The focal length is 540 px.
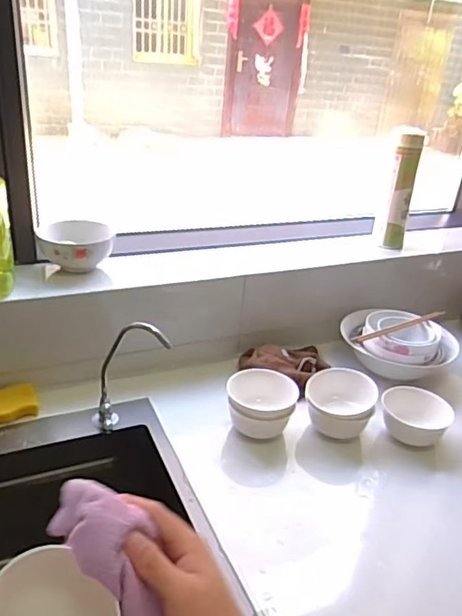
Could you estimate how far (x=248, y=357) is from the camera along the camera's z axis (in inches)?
40.58

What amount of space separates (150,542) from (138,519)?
0.019m

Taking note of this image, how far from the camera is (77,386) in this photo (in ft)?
2.926

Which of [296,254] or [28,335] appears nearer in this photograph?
[28,335]

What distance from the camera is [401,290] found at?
1.567 metres

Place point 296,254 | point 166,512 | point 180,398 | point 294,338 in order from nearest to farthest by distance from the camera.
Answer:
point 166,512 < point 180,398 < point 294,338 < point 296,254

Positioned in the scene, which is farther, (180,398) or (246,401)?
(180,398)

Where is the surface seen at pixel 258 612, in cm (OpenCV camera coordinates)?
(3.2, 34.6, 60.2)

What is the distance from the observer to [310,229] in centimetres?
130.4

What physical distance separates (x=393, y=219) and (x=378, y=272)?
1.120 ft

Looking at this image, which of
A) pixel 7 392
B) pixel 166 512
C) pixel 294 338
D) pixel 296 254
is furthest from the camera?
pixel 296 254

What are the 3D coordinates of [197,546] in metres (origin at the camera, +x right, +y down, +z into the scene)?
(-0.027, 0.190, 0.422)

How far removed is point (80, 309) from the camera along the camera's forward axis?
35.38 inches

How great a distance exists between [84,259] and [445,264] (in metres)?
1.068

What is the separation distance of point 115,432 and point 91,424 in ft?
0.138

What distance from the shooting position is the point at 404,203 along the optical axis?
47.84 inches

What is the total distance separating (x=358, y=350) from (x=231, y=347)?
255mm

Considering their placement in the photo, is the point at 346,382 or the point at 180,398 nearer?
the point at 346,382

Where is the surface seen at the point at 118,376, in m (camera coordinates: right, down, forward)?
(-0.221, 0.134, 1.047)

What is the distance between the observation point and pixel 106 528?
0.385m

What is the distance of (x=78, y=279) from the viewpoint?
0.985 meters

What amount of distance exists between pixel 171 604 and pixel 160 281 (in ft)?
2.443

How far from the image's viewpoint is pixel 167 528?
16.73 inches
